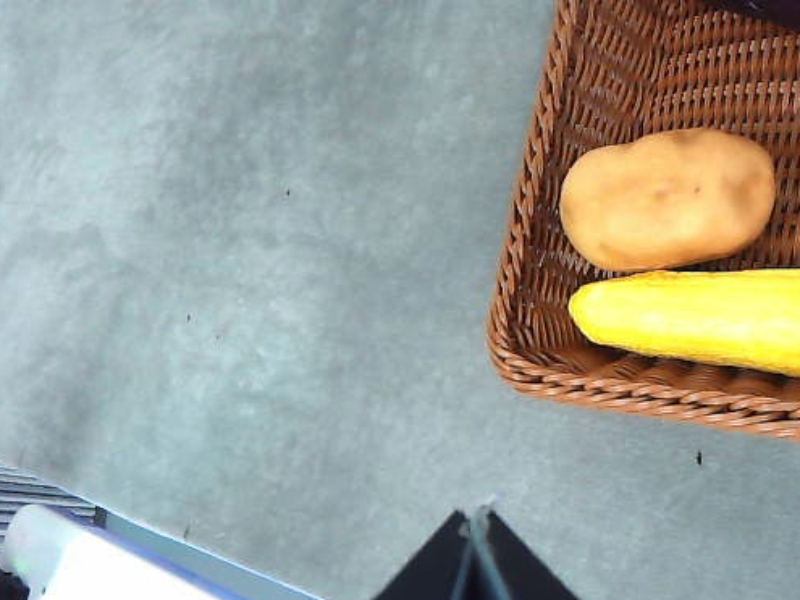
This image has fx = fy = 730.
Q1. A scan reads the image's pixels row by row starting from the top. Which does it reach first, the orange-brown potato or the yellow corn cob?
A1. the orange-brown potato

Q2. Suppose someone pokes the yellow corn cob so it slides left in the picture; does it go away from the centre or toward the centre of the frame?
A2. toward the centre

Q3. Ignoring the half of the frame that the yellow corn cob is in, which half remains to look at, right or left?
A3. left

